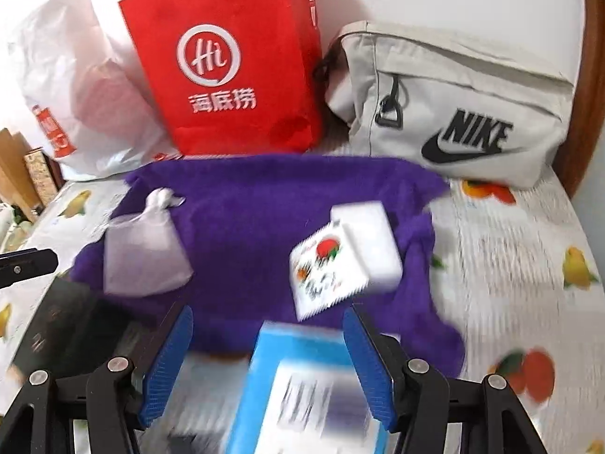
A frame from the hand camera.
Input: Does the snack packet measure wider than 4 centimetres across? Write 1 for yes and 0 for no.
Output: 1
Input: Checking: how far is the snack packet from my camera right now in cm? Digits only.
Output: 22.9
